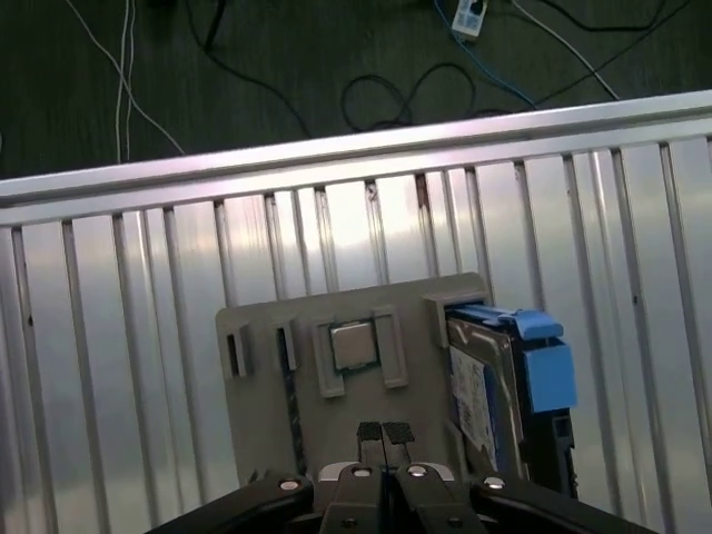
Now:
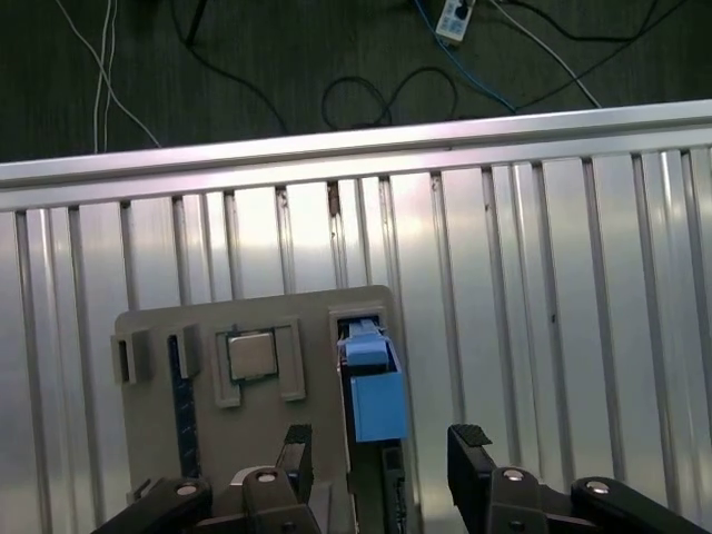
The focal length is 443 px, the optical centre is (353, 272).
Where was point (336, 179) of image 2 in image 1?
[423, 171]
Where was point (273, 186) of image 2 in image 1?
[362, 180]
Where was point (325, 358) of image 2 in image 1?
[425, 345]
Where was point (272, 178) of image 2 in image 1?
[361, 172]
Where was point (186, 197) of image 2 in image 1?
[278, 194]
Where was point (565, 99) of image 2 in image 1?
[583, 92]
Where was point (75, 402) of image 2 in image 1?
[177, 398]
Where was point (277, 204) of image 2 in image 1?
[366, 197]
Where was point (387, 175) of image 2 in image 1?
[472, 166]
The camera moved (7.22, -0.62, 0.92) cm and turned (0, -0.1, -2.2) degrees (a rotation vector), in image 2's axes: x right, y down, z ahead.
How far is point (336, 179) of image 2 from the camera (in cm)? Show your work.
In image 1: (423, 171)
Lens distortion: small
Corrected for the turn = (423, 171) rotated by (0, 0.1, 2.2) degrees = (428, 174)
Shift in x = 428 - 336 = 92 px
Pixels from centre = 428 - 353 = 75 px
Depth = (focal length · move right - pixels from centre · move ahead) / shift = (443 · 7.22 - 75 · 0.92) / 92 = (3198.46 - 69) / 92 = 3129.46 / 92 = 34.0 cm
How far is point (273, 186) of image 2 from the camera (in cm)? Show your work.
In image 1: (362, 180)
Lens distortion: small
Corrected for the turn = (362, 180) rotated by (0, 0.1, 2.2) degrees = (366, 180)
Shift in x = 366 - 273 = 93 px
Pixels from centre = 366 - 353 = 13 px
Depth = (focal length · move right - pixels from centre · move ahead) / shift = (443 · 7.22 - 13 · 0.92) / 93 = (3198.46 - 11.96) / 93 = 3186.5 / 93 = 34.3 cm
